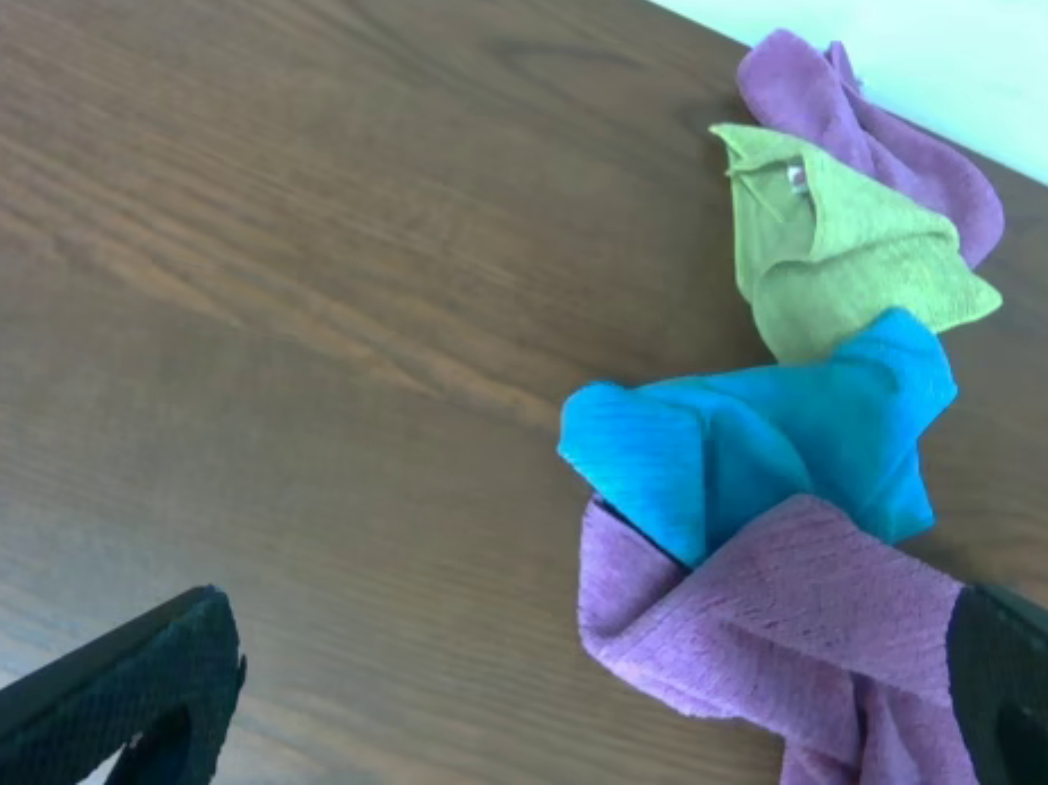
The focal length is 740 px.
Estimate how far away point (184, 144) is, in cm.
40.4
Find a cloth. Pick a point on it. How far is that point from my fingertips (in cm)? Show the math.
Where the fingertips would meet: at (579, 643), depth ≈ 9.5 cm
Cloth: at (806, 103), depth ≈ 50.2 cm
Forward = object depth − fingertip depth = 50.2 − 9.5 = 40.7 cm
Right of the fingertips ≈ 15.4 cm
Down from the fingertips ≈ -21.9 cm
Straight-line distance = √(forward² + right² + down²) = √(40.7² + 15.4² + (-21.9)²) = 48.7 cm
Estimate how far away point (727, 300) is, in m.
0.47
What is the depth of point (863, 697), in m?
0.36
